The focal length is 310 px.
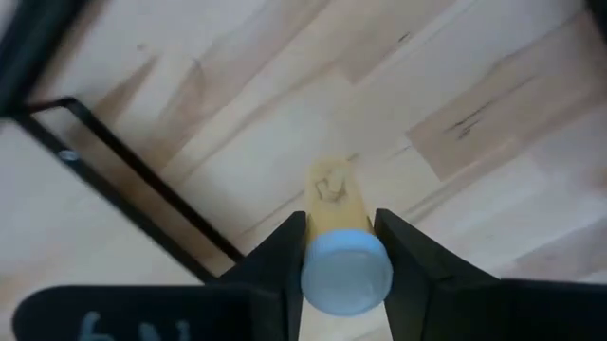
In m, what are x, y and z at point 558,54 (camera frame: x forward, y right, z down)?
(0.165, 0.137, -0.063)

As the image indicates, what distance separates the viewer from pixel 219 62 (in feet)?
0.611

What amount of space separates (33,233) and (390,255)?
24.7cm

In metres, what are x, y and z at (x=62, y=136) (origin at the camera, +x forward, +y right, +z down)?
(0.217, -0.174, -0.024)

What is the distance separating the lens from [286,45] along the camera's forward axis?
0.584ft

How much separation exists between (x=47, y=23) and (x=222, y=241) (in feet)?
0.574

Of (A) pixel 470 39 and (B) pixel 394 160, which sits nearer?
(A) pixel 470 39

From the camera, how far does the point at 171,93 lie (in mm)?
199

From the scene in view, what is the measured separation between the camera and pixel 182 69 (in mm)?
191

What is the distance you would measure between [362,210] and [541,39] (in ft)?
0.493

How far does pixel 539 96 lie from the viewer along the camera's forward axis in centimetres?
17.5

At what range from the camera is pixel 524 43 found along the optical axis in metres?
0.164

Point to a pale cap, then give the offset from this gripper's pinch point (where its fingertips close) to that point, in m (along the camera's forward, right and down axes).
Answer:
(346, 271), offset (-0.031, 0.000, 0.007)

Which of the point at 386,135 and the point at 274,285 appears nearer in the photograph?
the point at 274,285

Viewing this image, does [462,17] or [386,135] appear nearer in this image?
[462,17]

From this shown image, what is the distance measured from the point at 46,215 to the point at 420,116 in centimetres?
25.0

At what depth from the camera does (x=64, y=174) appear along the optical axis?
0.184 metres

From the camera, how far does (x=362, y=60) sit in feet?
0.580
